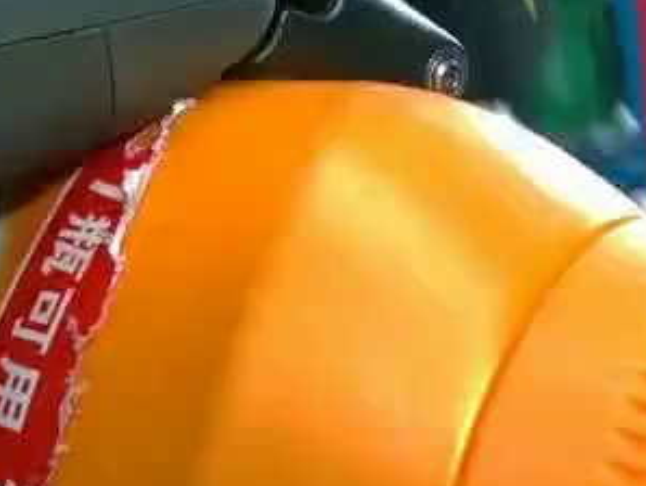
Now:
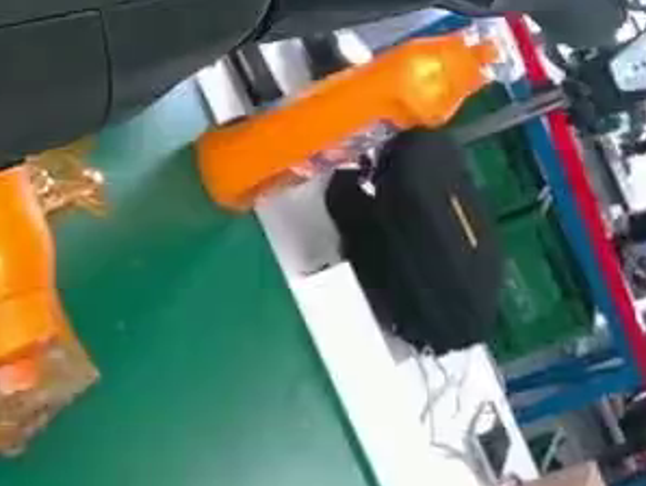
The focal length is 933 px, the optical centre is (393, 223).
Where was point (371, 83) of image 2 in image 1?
out of view
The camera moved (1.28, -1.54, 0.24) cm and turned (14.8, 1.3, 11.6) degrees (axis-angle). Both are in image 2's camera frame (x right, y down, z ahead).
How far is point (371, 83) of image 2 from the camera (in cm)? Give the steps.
In image 1: out of view, so can't triangulate
Estimated depth ~ 76.5 cm
